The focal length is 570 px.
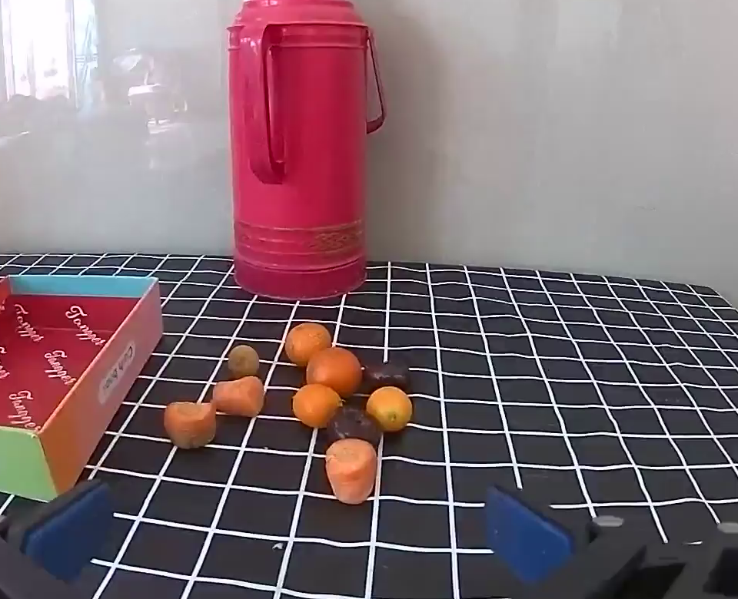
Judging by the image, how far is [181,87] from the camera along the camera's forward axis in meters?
0.635

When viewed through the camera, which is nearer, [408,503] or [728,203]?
[408,503]

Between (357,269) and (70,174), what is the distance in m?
0.408

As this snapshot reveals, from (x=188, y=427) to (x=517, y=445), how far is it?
0.731 ft

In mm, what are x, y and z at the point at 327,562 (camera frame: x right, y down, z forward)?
(-20, 137, 277)

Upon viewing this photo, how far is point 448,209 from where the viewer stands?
683 mm

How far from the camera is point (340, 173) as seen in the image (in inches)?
21.67

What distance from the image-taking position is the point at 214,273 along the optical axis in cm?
63.2

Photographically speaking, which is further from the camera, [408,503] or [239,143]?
[239,143]

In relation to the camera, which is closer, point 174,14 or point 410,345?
point 410,345

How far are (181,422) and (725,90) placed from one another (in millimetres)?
737

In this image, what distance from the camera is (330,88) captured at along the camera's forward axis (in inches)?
19.98

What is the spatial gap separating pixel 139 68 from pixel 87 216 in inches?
8.34

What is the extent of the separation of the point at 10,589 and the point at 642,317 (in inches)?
25.05

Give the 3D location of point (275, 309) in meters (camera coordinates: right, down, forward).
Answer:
(-0.091, 0.010, 0.555)

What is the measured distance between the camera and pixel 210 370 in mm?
448

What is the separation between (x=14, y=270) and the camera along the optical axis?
0.629 m

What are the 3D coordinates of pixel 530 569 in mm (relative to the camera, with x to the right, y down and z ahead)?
(34, 53, 102)

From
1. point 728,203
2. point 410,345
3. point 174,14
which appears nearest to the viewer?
point 410,345

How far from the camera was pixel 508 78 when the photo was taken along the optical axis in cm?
62.4

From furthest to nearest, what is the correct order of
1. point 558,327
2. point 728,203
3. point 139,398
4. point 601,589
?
point 728,203
point 558,327
point 139,398
point 601,589

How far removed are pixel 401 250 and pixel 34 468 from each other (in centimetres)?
50.8

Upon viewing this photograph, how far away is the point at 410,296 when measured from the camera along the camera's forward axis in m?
0.600
